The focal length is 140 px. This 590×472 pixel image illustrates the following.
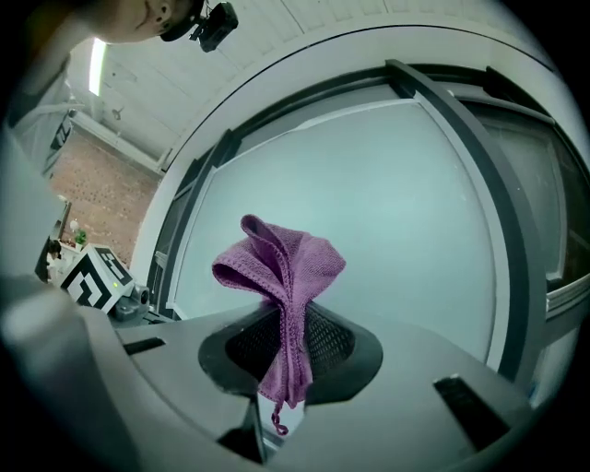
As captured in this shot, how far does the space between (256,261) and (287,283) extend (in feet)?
0.084

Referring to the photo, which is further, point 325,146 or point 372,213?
point 325,146

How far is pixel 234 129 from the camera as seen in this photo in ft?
4.304

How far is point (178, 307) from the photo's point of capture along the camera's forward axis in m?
0.764

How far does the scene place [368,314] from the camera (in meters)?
0.288

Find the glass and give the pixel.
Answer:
(387,204)

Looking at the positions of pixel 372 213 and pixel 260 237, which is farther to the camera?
pixel 372 213

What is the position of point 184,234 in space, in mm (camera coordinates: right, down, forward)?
(-904, 7, 965)

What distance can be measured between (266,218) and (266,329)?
1.709 ft

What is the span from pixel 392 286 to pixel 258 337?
0.341m

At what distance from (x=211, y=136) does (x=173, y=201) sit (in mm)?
1016

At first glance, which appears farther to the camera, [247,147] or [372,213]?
[247,147]

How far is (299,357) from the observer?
7.8cm

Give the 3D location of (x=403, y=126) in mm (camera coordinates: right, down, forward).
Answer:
(442, -438, 397)

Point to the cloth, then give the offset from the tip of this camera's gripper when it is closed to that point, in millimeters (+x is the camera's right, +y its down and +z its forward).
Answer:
(281, 277), offset (-2, -23, -15)

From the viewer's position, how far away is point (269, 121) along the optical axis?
3.744ft

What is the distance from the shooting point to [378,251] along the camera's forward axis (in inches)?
12.98

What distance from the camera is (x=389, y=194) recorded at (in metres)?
0.360

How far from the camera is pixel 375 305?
28.8cm
